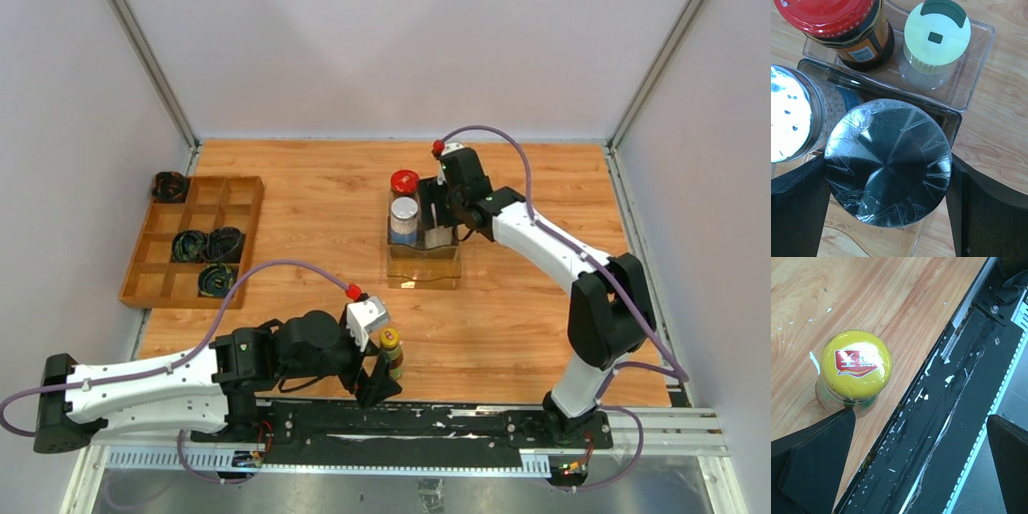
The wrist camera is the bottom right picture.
Q: Determine the left-right offset of the yellow-capped bottle @ column 856, row 362 from the fingertips. Roughly is fine. Reply in plain English.
A: I'd say 3 cm left.
Q: What's the spacing between the jaw tips and the black base rail @ column 941, row 433? Roughly is fine. Reply in plain English.
A: 18 cm away.
